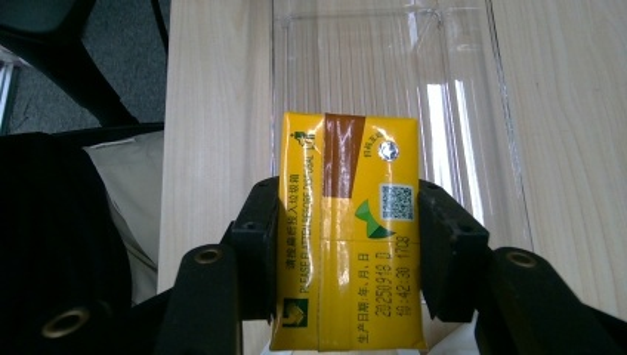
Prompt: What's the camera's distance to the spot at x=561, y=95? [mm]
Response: The spot at x=561, y=95 is at a depth of 291 mm.

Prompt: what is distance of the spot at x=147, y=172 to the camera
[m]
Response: In camera coordinates, the spot at x=147, y=172 has a depth of 0.372 m.

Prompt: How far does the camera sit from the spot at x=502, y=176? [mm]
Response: Seen from the camera, the spot at x=502, y=176 lies at a depth of 275 mm.

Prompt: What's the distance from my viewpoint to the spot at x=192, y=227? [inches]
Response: The spot at x=192, y=227 has a depth from the camera of 10.7 in.

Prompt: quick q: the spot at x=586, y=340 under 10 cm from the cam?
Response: Yes

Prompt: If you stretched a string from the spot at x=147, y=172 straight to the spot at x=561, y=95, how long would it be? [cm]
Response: As the crow flies, the spot at x=147, y=172 to the spot at x=561, y=95 is 43.2 cm.

